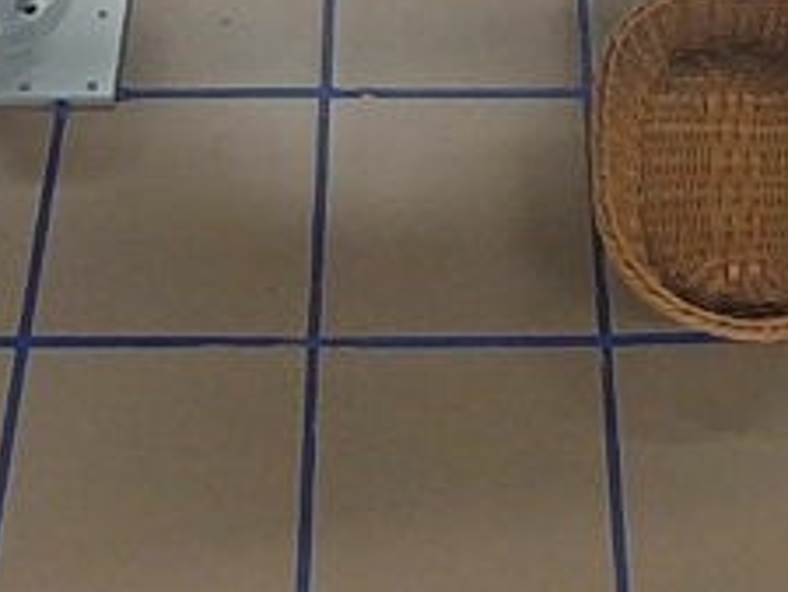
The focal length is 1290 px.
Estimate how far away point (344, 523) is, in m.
0.989
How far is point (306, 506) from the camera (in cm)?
99.8
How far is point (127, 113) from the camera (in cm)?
117.2
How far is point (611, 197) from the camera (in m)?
1.060
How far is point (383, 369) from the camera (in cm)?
105.1
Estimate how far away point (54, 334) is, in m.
1.067
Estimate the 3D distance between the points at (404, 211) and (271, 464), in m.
0.244
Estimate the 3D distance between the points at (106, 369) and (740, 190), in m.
0.551
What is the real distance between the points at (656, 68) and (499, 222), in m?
0.208
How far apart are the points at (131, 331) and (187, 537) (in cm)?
18.0
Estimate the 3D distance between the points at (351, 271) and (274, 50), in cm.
23.7
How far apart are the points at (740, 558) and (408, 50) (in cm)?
52.9
